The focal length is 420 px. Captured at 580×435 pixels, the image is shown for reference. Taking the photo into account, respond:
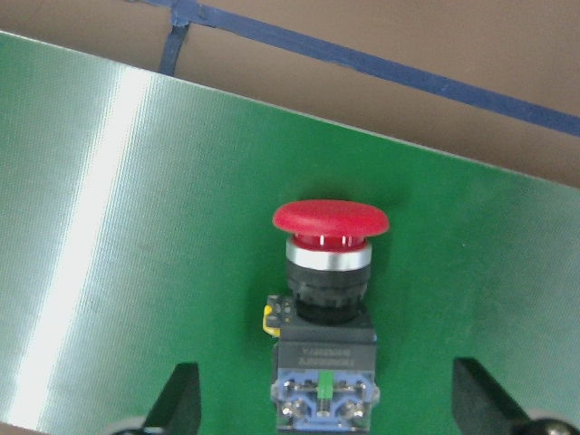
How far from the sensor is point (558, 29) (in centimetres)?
22.2

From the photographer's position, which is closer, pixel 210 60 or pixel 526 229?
pixel 526 229

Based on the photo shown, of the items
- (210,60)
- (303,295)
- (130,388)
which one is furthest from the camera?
(210,60)

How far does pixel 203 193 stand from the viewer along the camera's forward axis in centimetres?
16.3

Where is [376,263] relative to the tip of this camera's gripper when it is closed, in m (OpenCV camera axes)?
(0.022, -0.040, 0.007)

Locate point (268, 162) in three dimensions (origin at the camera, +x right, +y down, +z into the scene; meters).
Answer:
(-0.009, -0.021, 0.162)

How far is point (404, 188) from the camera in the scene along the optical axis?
0.163m

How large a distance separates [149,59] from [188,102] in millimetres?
85

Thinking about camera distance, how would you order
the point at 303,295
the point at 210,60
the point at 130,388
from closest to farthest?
the point at 303,295 < the point at 130,388 < the point at 210,60

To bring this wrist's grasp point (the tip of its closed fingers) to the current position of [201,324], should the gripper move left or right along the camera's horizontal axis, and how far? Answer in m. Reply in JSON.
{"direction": "left", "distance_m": 0.048}

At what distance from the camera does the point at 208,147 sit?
0.161 m

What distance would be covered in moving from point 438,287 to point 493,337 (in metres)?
0.031

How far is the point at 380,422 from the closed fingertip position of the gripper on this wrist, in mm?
39

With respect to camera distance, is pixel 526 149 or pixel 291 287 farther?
pixel 526 149

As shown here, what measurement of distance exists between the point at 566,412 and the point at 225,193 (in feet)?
0.548

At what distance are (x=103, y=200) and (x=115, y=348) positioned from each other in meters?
0.060

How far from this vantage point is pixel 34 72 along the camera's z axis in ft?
0.515

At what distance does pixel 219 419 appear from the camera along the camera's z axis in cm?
17.2

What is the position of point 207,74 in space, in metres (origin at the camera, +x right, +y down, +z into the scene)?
(-0.045, -0.076, 0.224)

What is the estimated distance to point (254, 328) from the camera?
169 mm

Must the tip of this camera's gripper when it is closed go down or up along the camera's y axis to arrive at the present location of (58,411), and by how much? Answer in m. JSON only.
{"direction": "down", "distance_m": 0.021}

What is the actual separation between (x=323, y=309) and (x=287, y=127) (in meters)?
0.069

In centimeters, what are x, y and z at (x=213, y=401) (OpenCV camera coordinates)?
(-3.2, 7.5, 17.2)

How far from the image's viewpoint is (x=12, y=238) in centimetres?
16.5

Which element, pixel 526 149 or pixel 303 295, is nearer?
pixel 303 295

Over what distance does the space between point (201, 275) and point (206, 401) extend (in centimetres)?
5.2

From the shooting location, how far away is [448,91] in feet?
0.740
